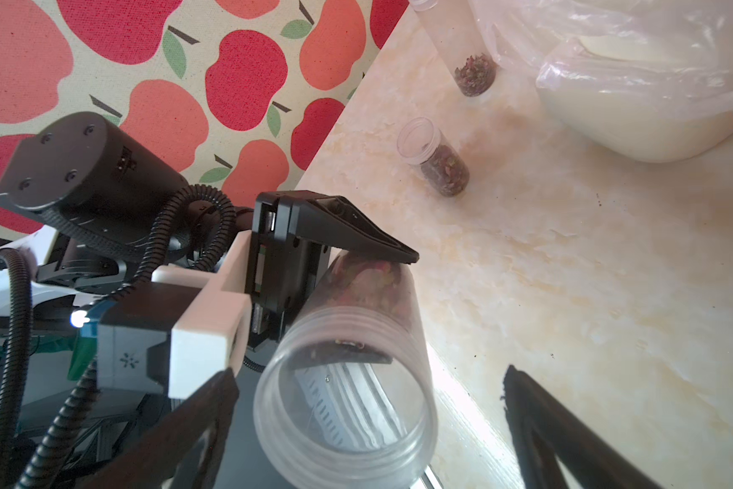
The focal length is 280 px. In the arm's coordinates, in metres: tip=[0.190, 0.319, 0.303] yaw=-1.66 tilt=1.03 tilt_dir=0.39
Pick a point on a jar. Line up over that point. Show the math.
Jar: pixel (354, 333)
Going straight down, the gripper lands at: (382, 387)
Error right in the picture ≈ 0.000 m
Error up in the picture ≈ 0.016 m
Picture right, in the arm's axes = (cos(yaw), sin(yaw)) = (cos(-1.66), sin(-1.66)) = (-0.089, -0.996)
Picture up, in the arm's axes = (-sin(yaw), cos(yaw)) = (0.996, -0.089)
Move = error right * picture right + error up * picture up = 0.000 * (-0.089, -0.996) + 0.016 * (0.996, -0.089) = (0.016, -0.001) m
Target = tip + move = (0.190, 0.319) + (0.016, -0.001) = (0.206, 0.318) m
Distance to move = sqrt(0.016^2 + (-0.001)^2) = 0.016 m
Already lined up (within 0.02 m)? 0.016 < 0.02, so yes
